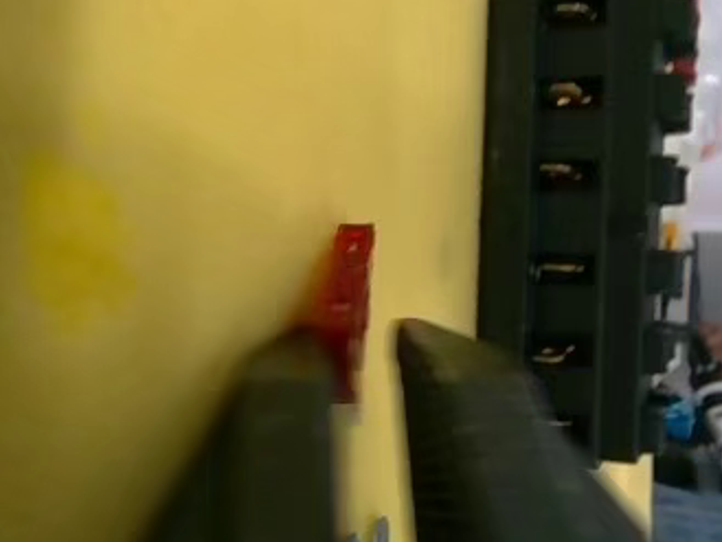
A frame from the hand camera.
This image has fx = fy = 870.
- Give the depth of point x=571, y=303 relative to the camera. Report lengths in cm. Digits only.
= 17.8
- Please identify which of point x=97, y=464 and point x=396, y=82 is nearest the camera.
= point x=97, y=464
- What's the z-distance of point x=532, y=461 from the camera (cm)? Digits only.
= 6.8
- Depth estimate for point x=240, y=181, please. Report lengths in cm. Digits only.
= 8.9
- please estimate depth for point x=271, y=235
Report lengths in cm. Digits only.
= 9.5
- the depth at point x=159, y=152 (cm)? Digits only.
= 7.6
